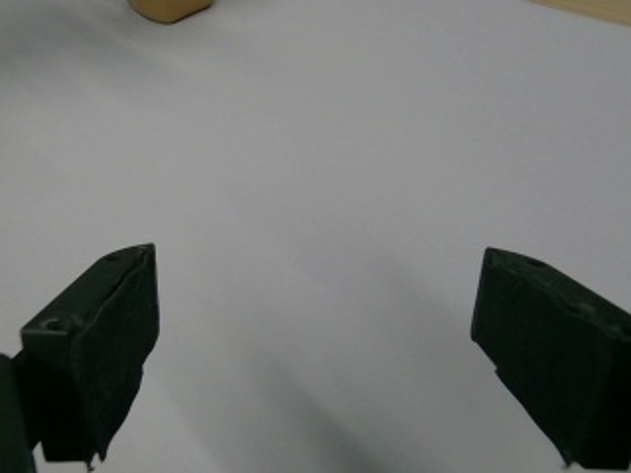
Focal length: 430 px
Give the depth of the surface at x=428, y=192 relative to the camera. Use cm.
Answer:
approx. 22.6 cm
Where along the depth axis is the surface at x=180, y=170, counting from the camera, in cm?
Answer:
approx. 23.8 cm
What's the range from the camera to the surface at x=115, y=389, in cm?
Answer:
approx. 7.4 cm
I need the actual distance from the surface at x=115, y=389 to the surface at x=446, y=306, not the on-screen one. Use cm.
Answer:
approx. 14.4 cm
